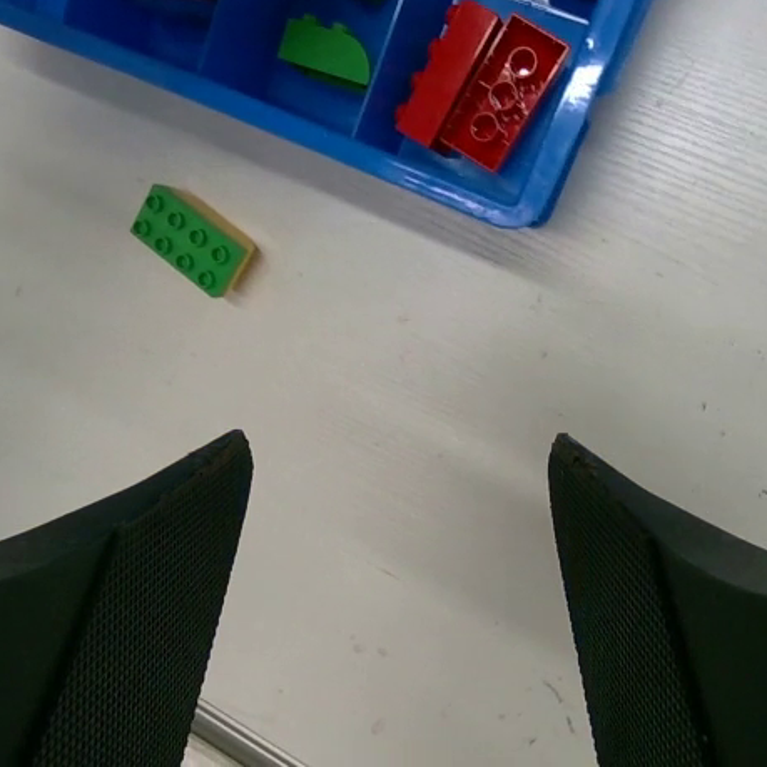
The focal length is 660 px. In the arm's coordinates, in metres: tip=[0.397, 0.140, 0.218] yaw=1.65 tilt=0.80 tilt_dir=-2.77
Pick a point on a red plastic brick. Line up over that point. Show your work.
Red plastic brick: at (522, 64)
Going straight down, the gripper lands at: (521, 358)
Gap right in the image ≈ 0.000 m
Gap up in the image ≈ 0.137 m
Image right, in the arm's axes = (cos(yaw), sin(yaw)) = (cos(1.65), sin(1.65)) = (-0.079, 0.997)
Image up, in the arm's axes = (-sin(yaw), cos(yaw)) = (-0.997, -0.079)
Move = gap right × image right + gap up × image up = 0.000 × (-0.079, 0.997) + 0.137 × (-0.997, -0.079) = (-0.137, -0.011) m
Goal = tip + move = (0.397, 0.140) + (-0.137, -0.011) = (0.260, 0.129) m
Length of the move = √((-0.137)² + (-0.011)²) = 0.137 m
Lined up to begin with (within 0.02 m)? 0.137 ≥ 0.02, so no
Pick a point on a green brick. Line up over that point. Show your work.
Green brick: at (193, 239)
Going straight down, the gripper lands at: (521, 358)
Gap right in the image ≈ -0.175 m
Gap up in the image ≈ 0.060 m
Image right, in the arm's axes = (cos(yaw), sin(yaw)) = (cos(1.65), sin(1.65)) = (-0.079, 0.997)
Image up, in the arm's axes = (-sin(yaw), cos(yaw)) = (-0.997, -0.079)
Move = gap right × image right + gap up × image up = -0.175 × (-0.079, 0.997) + 0.060 × (-0.997, -0.079) = (-0.046, -0.179) m
Goal = tip + move = (0.397, 0.140) + (-0.046, -0.179) = (0.351, -0.039) m
Length of the move = √((-0.046)² + (-0.179)²) = 0.185 m
Lined up to begin with (within 0.02 m)? 0.185 ≥ 0.02, so no
